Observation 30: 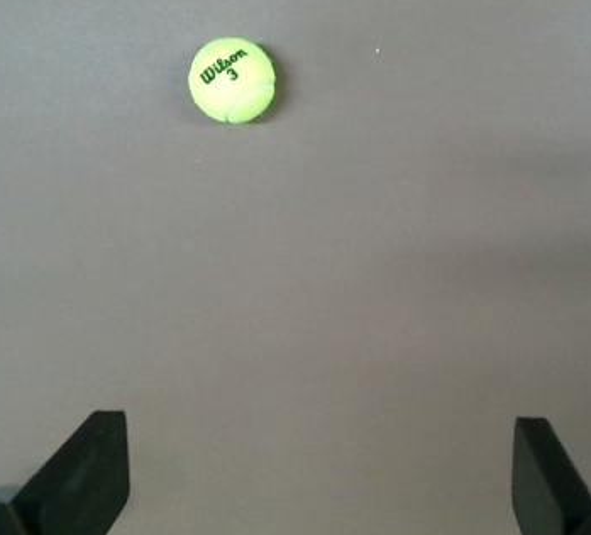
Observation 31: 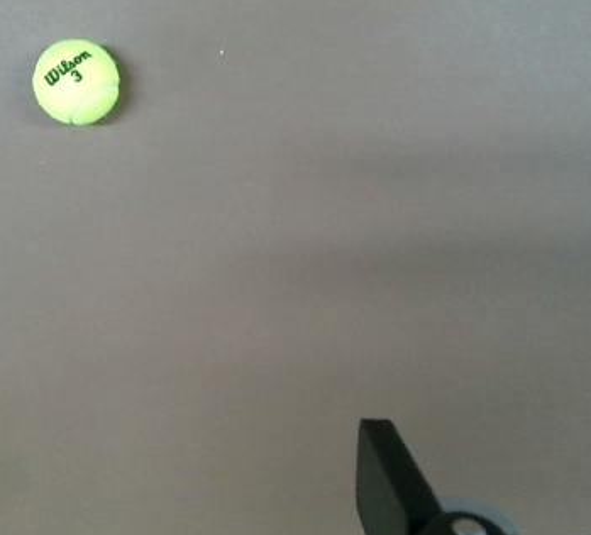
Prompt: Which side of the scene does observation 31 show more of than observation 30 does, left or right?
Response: Right.

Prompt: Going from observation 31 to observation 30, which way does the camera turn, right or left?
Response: Left.

